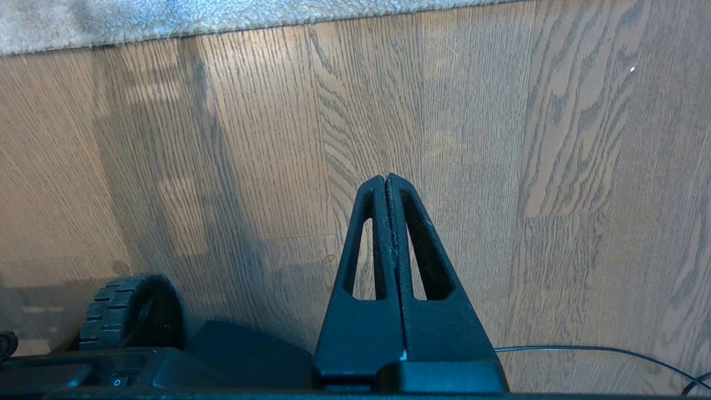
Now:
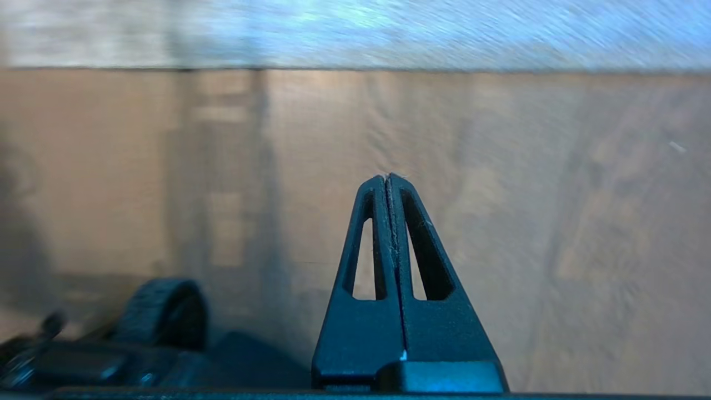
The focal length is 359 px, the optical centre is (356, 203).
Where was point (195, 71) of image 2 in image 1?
[117, 46]
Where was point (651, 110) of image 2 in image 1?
[603, 32]
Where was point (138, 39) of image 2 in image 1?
[38, 15]
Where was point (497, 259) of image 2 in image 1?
[467, 207]
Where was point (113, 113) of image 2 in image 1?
[31, 105]
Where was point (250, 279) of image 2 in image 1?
[220, 264]
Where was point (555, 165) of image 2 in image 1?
[514, 102]
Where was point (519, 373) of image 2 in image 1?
[502, 317]
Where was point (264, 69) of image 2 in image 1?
[193, 35]
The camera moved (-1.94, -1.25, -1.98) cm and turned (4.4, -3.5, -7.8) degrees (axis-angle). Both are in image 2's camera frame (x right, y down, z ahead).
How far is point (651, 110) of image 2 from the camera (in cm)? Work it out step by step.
In image 1: (603, 32)
Lens distortion: small
With the camera's turn undone = (603, 32) rotated by (-4.4, 3.5, 7.8) degrees = (648, 94)
Shift in y = 94 − 110 = -16 px
Pixels from centre = 94 − 203 = -109 px
Depth = (focal length × move down − pixels from centre × move ahead) / shift = (359 × (-1.25) − (-109) × (-1.98)) / (-16) = (-448.75 − 215.82) / (-16) = -664.57 / (-16) = 41.5 cm
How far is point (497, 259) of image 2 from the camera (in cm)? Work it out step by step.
In image 1: (467, 207)
Lens distortion: small
With the camera's turn undone = (467, 207) rotated by (-4.4, 3.5, 7.8) degrees = (489, 252)
Shift in x = 489 − 497 = -8 px, too small to triangulate
Depth ≈ 48.9 cm
